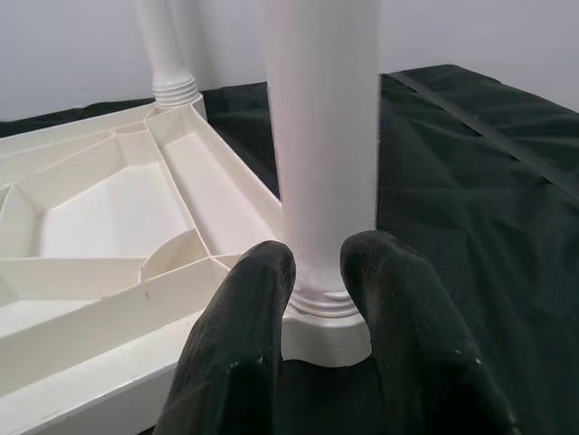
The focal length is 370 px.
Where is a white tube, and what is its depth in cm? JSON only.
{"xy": [320, 41], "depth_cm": 10.4}
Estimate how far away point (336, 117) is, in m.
0.114
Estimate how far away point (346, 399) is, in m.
0.148
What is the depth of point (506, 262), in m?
0.211
